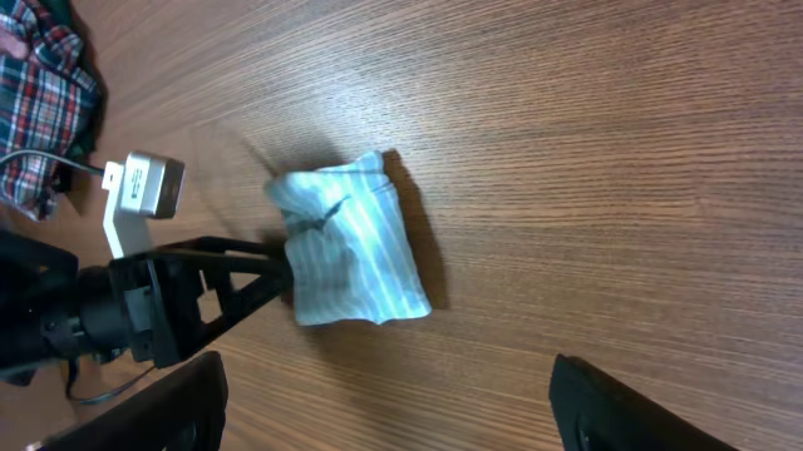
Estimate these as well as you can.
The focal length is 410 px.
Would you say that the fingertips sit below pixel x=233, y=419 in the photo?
No

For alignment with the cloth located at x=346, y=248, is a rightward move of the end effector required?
No

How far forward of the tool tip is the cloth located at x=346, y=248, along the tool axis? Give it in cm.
19 cm

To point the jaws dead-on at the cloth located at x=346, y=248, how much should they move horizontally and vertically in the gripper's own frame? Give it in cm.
Left 4 cm, down 7 cm

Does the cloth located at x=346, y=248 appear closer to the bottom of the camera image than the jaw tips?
No

